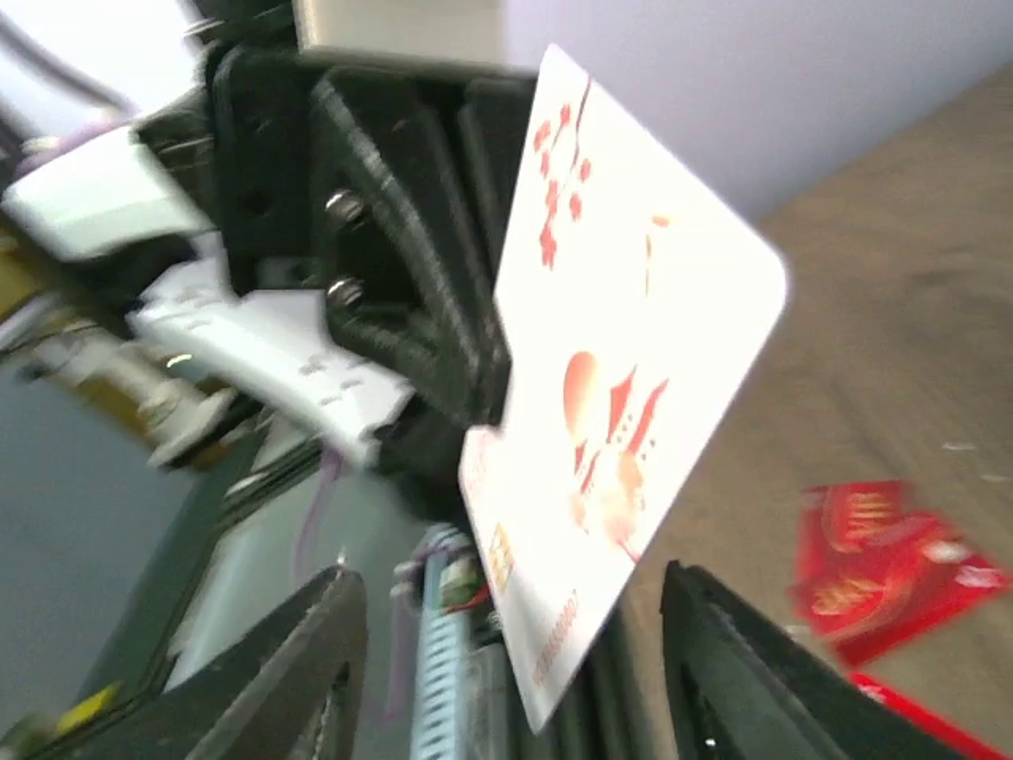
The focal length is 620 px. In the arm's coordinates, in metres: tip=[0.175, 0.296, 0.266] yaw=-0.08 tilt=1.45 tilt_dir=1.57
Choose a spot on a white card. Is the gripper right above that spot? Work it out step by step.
White card: at (633, 396)
Going straight down, the gripper lands at: (516, 605)
Gap right in the picture: about 0.035 m
Gap up in the picture: about -0.007 m, after correcting for the viewing angle (in raw pixels, the point is above the landing spot)
Picture right, in the arm's axes = (cos(yaw), sin(yaw)) = (cos(-0.08), sin(-0.08)) = (0.997, -0.080)
Picture up, in the arm's axes = (-sin(yaw), cos(yaw)) = (0.080, 0.997)
Move = gap right * picture right + gap up * picture up = 0.035 * (0.997, -0.080) + (-0.007) * (0.080, 0.997) = (0.034, -0.010) m
Target = tip + move = (0.175, 0.296) + (0.034, -0.010) = (0.209, 0.286) m
Distance to move = sqrt(0.034^2 + (-0.010)^2) = 0.035 m
Lined up (within 0.02 m)? 0.035 >= 0.02, so no
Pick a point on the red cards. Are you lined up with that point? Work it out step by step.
Red cards: at (887, 562)
Going straight down, the gripper lands at: (516, 605)
Gap right in the picture: about 0.065 m
Gap up in the picture: about 0.156 m
Picture right, in the arm's axes = (cos(yaw), sin(yaw)) = (cos(-0.08), sin(-0.08)) = (0.997, -0.080)
Picture up, in the arm's axes = (-sin(yaw), cos(yaw)) = (0.080, 0.997)
Move = gap right * picture right + gap up * picture up = 0.065 * (0.997, -0.080) + 0.156 * (0.080, 0.997) = (0.077, 0.150) m
Target = tip + move = (0.175, 0.296) + (0.077, 0.150) = (0.252, 0.446) m
Distance to move = sqrt(0.077^2 + 0.150^2) = 0.169 m
Lined up (within 0.02 m)? 0.169 >= 0.02, so no
